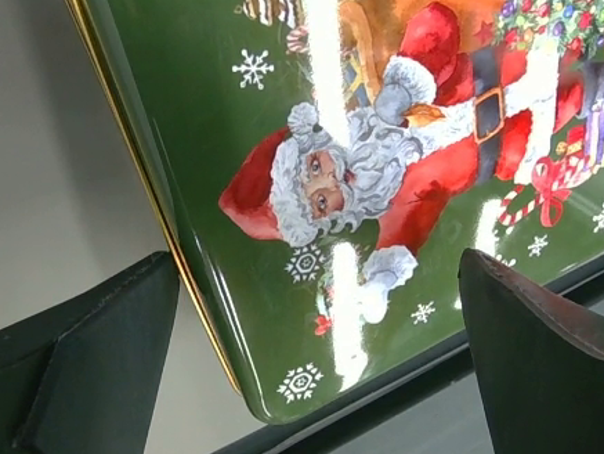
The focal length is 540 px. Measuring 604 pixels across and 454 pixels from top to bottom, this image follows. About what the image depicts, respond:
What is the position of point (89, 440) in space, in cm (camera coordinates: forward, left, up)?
(9.7, 3.7, -3.7)

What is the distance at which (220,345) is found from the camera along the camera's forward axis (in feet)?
0.595

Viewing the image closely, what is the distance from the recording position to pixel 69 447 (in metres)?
0.089

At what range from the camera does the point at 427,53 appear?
0.526 ft

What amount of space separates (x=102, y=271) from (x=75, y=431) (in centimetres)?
10.4

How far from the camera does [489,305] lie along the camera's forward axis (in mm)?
124

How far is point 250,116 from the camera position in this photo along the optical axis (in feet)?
0.476

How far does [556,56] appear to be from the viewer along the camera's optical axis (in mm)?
180

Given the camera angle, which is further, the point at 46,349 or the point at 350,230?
the point at 350,230

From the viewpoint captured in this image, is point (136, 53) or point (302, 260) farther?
point (302, 260)

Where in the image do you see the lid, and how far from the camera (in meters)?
[418,69], 0.162 meters

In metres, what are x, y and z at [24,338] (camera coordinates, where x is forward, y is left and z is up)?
(0.089, 0.045, -0.018)

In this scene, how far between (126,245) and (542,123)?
0.154 meters

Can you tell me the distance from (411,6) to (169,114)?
0.076 m

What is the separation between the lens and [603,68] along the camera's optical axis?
19.1 cm

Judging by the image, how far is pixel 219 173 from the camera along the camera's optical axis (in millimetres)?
148

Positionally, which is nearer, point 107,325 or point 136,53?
point 107,325

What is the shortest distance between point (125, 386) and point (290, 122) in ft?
0.262
